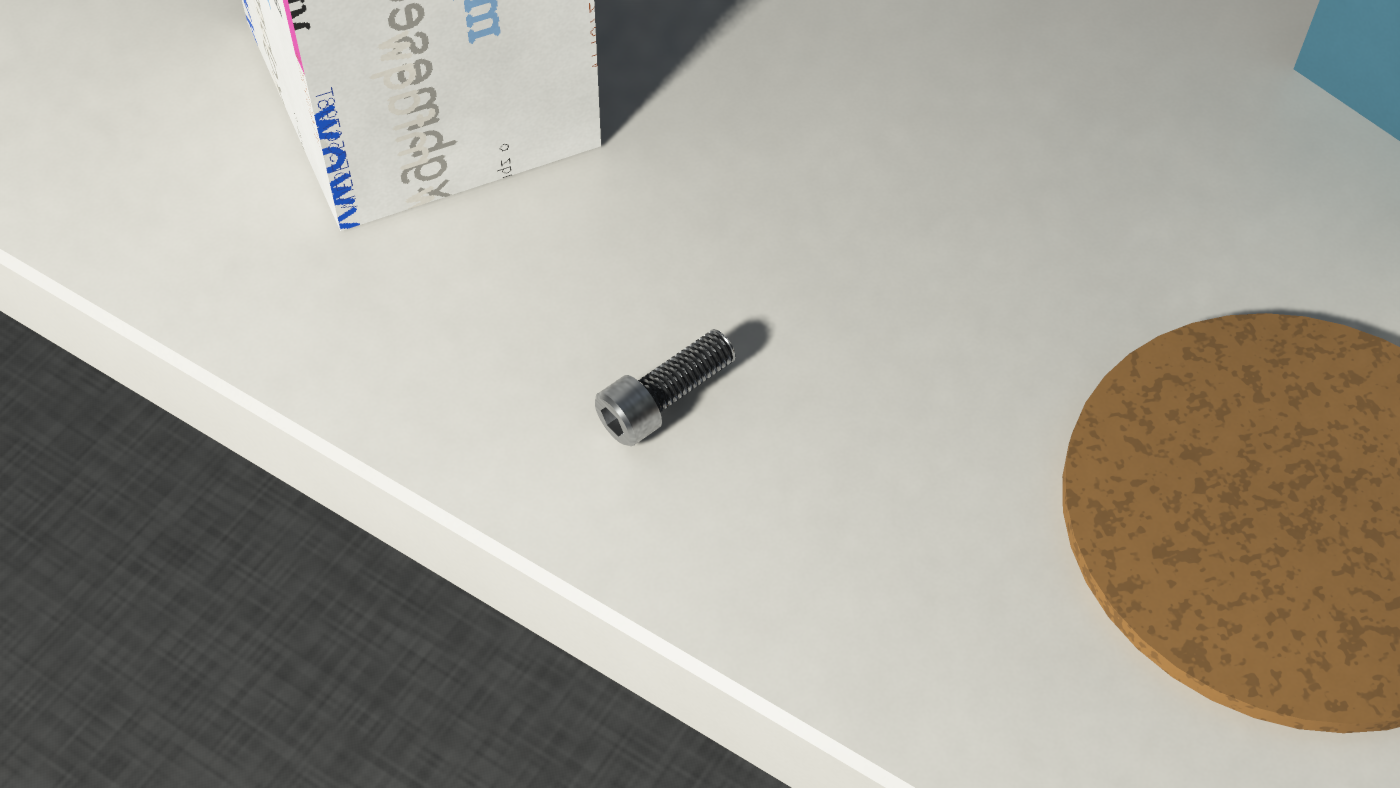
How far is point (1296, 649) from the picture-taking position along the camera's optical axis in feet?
1.118

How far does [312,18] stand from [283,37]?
2.5 centimetres

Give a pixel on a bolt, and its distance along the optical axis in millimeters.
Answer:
(660, 388), 366 millimeters

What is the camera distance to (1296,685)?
337 mm

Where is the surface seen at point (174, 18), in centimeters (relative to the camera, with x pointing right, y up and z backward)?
(-12.2, 8.7, -43.5)

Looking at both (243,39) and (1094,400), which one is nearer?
(1094,400)

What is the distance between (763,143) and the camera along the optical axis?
1.362 feet

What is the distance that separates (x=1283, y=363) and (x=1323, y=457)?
23mm

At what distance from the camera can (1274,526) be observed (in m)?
0.356

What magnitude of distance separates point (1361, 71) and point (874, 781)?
0.200 metres

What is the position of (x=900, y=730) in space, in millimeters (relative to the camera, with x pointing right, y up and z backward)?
(36, -60, -335)

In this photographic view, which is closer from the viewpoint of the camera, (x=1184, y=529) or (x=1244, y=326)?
(x=1184, y=529)

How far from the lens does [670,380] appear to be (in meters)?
0.367

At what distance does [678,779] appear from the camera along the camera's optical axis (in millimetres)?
1270

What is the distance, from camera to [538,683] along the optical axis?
1.310m

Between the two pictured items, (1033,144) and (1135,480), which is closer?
(1135,480)

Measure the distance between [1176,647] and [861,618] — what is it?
2.26 inches

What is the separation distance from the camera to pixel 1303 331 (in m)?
0.382
